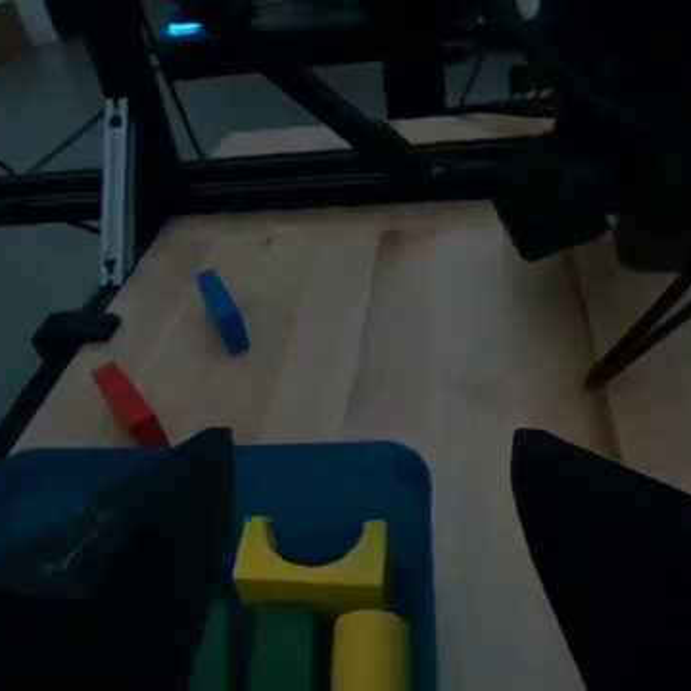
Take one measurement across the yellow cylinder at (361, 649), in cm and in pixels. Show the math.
Actual span ~ 2.7 cm
Edge pixels: (333, 649), (409, 649)
Apparent span = 409 - 333 = 76 px
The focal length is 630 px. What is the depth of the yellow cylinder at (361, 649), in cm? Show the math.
Distance from the camera = focal length * actual span / apparent span = 630 * 2.7 / 76 = 22.4 cm
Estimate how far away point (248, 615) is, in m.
0.250
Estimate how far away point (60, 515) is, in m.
0.263
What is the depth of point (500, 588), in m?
0.258
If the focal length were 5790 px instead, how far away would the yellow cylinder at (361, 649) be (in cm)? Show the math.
Distance from the camera = focal length * actual span / apparent span = 5790 * 2.7 / 76 = 205.7 cm
